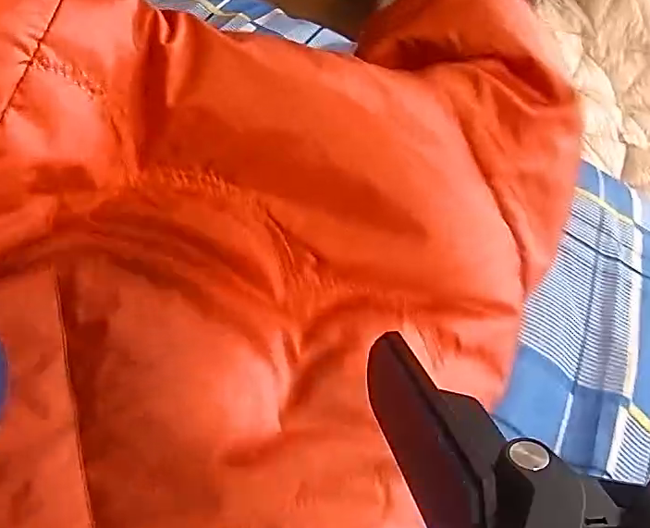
**Taking 80 centimetres as the threshold, is the spot at (604,126) beyond it from the camera? Write 1 for yes and 0 for no.**
0

**Which has the lower depth value, the spot at (564,284) or the spot at (597,447)?**
the spot at (597,447)

**How much distance separates the camera from the spot at (579,60)? Measure in cm. A rough figure will do. Don't use digits.**
sixty-seven centimetres

**Between the spot at (597,447) and the spot at (630,356), how far is it? Measure in cm. A rough figure will do. Don't use digits.**
seven centimetres

**Does the camera see the spot at (534,332) at a greater distance than the spot at (630,214)? Write 1 for yes and 0 for no.**
0

**What is the depth value of the spot at (630,356)? Measure in cm. A rough figure will do. Don't use digits.**
thirty-four centimetres

